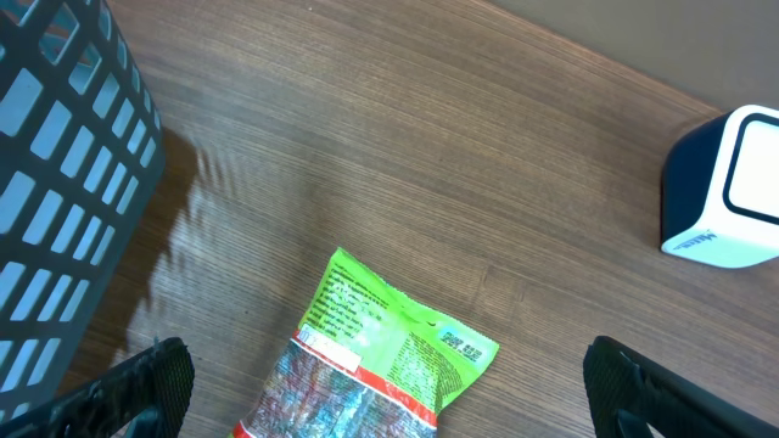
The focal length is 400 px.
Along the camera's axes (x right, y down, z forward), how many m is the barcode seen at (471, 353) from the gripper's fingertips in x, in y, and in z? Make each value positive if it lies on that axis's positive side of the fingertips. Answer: 0.061, 0.065, 0.196
